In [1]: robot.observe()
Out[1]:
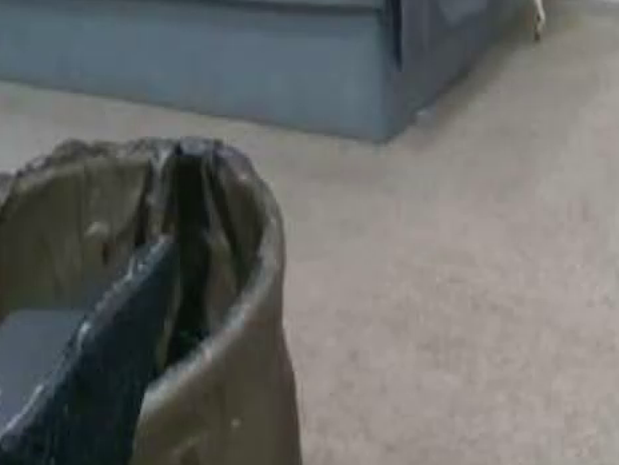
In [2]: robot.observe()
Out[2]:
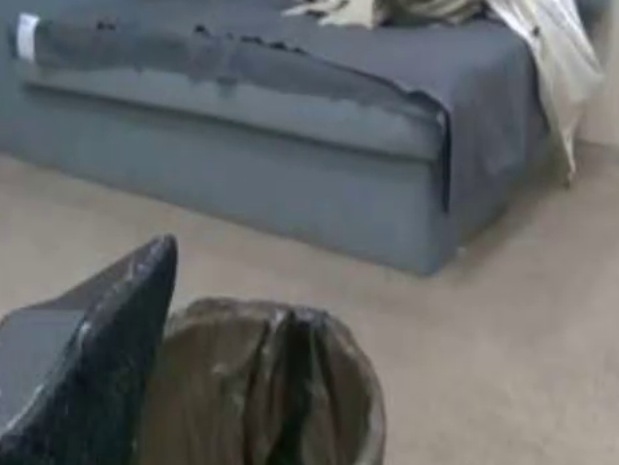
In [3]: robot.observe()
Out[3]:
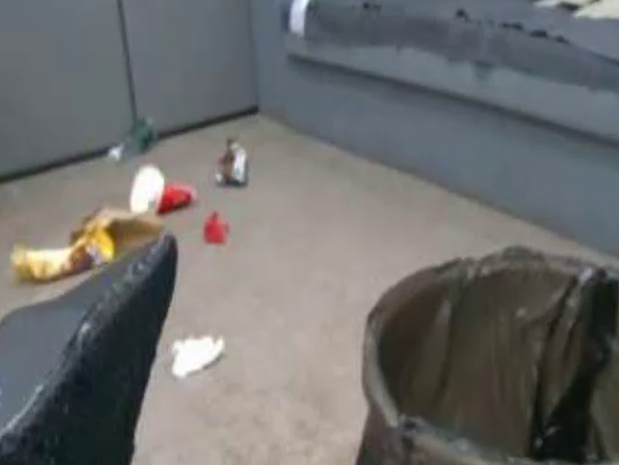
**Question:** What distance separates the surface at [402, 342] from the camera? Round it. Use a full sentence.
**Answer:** In camera coordinates, the surface at [402, 342] has a depth of 22 inches.

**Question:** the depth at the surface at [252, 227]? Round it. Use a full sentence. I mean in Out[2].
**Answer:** In camera coordinates, the surface at [252, 227] has a depth of 54 inches.

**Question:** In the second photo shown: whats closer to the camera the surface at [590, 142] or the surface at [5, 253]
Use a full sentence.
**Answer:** Comparing how far the surface at [590, 142] and the surface at [5, 253] are from the camera, the nearer is the surface at [5, 253].

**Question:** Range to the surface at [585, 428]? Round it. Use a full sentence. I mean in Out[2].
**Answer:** Seen from the camera, the surface at [585, 428] lies at a depth of 31 inches.

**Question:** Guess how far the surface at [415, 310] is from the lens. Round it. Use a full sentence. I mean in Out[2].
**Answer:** The distance between the camera and the surface at [415, 310] comes out to 42 inches.

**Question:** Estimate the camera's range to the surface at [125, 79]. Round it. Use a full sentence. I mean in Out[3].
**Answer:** The depth at the surface at [125, 79] is 76 inches.

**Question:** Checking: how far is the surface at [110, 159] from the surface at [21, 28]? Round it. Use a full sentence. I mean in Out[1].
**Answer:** The distance separating the surface at [110, 159] and the surface at [21, 28] is roughly 47 inches.

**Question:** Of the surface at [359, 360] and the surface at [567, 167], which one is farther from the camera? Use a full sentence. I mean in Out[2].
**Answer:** Depth comparison of the surface at [567, 167] and the surface at [359, 360]: the farther is the surface at [567, 167].

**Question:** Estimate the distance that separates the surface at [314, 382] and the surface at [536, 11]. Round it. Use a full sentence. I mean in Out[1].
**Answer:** As the crow flies, the surface at [314, 382] to the surface at [536, 11] is 35 inches.

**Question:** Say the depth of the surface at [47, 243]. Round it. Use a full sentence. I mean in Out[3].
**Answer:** Seen from the camera, the surface at [47, 243] lies at a depth of 57 inches.

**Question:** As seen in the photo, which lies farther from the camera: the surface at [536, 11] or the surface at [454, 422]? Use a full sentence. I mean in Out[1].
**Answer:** Between the surface at [536, 11] and the surface at [454, 422], the one lying at greater depth is the surface at [536, 11].

